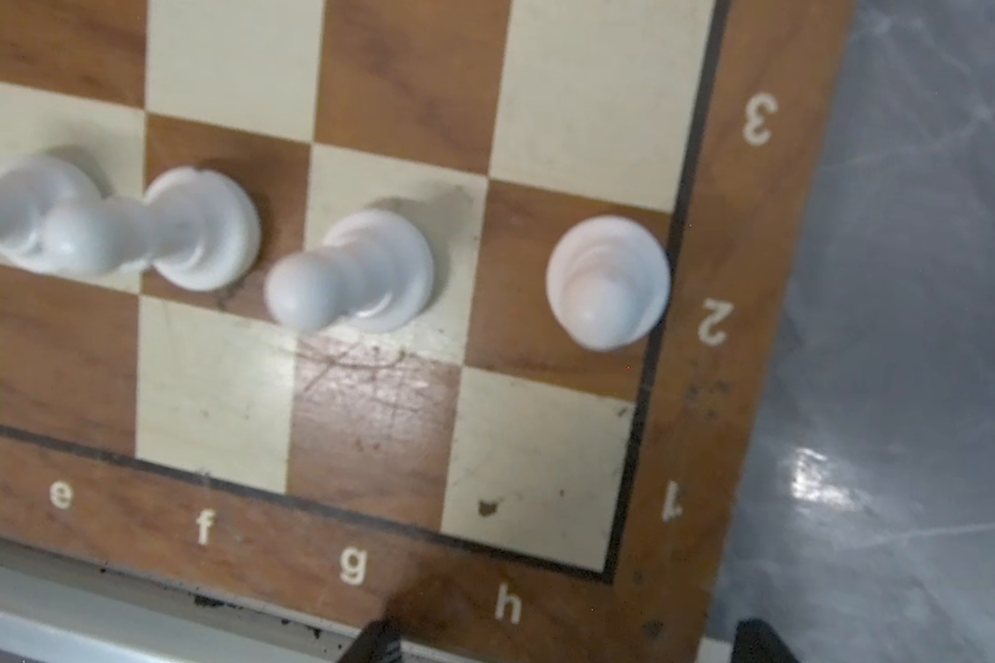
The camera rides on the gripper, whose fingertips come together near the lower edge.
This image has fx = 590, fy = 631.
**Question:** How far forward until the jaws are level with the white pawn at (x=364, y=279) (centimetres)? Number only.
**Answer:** 0.7

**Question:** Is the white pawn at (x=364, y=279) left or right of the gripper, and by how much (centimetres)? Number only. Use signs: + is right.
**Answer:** -2.4

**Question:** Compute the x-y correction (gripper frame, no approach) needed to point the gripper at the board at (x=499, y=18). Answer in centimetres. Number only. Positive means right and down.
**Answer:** [-0.8, -8.5]

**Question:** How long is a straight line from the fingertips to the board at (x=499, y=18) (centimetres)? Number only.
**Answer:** 8.9

